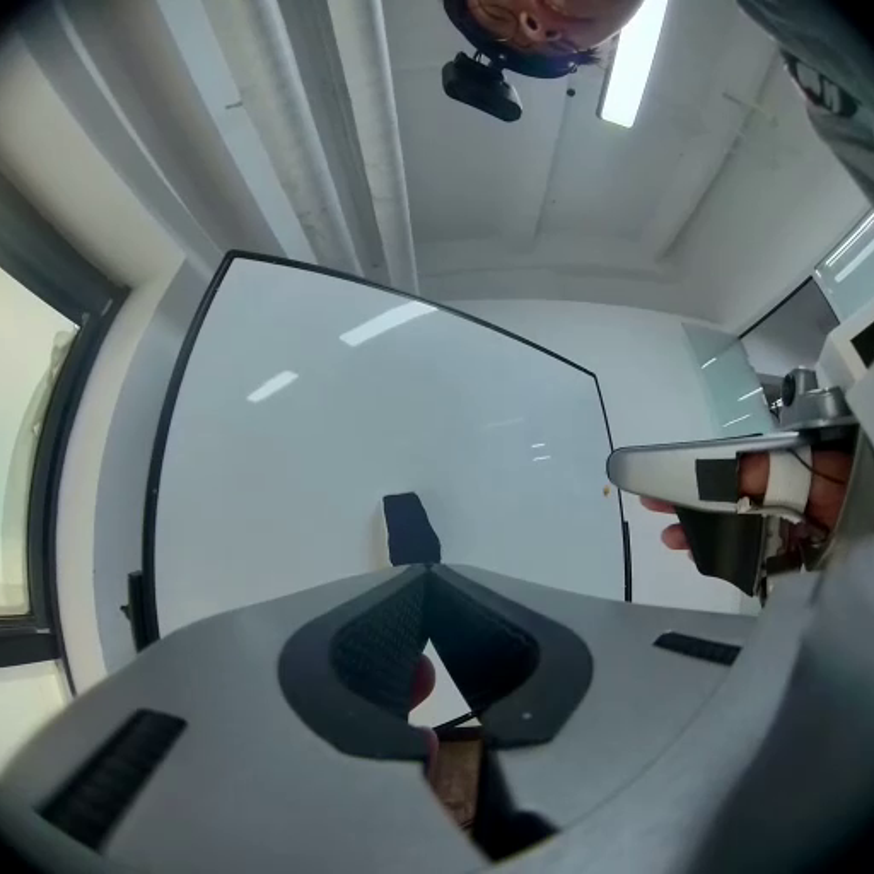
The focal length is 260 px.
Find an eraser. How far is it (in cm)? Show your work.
Position in the image: (408, 530)
Edge pixels: (383, 532), (430, 526)
Size in pixels = √((430 − 383)² + (532 − 526)²) = 47 px
Real size ≈ 7.0 cm
Distance = focal length × real size / size in pixels = 260 × 7.0 / 47 = 38.7 cm
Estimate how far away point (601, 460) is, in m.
0.815
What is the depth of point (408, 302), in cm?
51.7
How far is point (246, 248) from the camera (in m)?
0.576
